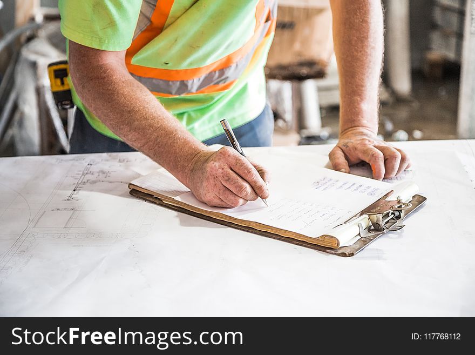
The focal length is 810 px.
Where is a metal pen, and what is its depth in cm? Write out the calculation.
Pixel: (235, 143)
Opposite edges: (222, 119), (267, 206)
Apparent size = sqrt((267 - 222)**2 + (206 - 119)**2) = 98 px
Real size ~ 13.5 cm
Depth = focal length * real size / apparent size = 810 * 13.5 / 98 = 111.6 cm
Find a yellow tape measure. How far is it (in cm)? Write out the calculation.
Pixel: (60, 84)
Opposite edges: (56, 61), (65, 108)
Apparent size = sqrt((65 - 56)**2 + (108 - 61)**2) = 48 px
Real size ~ 8.0 cm
Depth = focal length * real size / apparent size = 810 * 8.0 / 48 = 135.0 cm
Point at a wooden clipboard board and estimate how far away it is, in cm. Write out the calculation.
Pixel: (291, 240)
Opposite edges: (129, 191), (423, 203)
Apparent size = sqrt((423 - 129)**2 + (203 - 191)**2) = 294 px
Real size ~ 35.6 cm
Depth = focal length * real size / apparent size = 810 * 35.6 / 294 = 98.1 cm
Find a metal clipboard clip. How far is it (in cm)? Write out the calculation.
Pixel: (383, 216)
Opposite edges: (359, 228), (409, 202)
Apparent size = sqrt((409 - 359)**2 + (228 - 202)**2) = 56 px
Real size ~ 7.1 cm
Depth = focal length * real size / apparent size = 810 * 7.1 / 56 = 102.7 cm
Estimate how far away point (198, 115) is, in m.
1.332
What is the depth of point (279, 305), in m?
0.871
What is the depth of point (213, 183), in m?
1.046
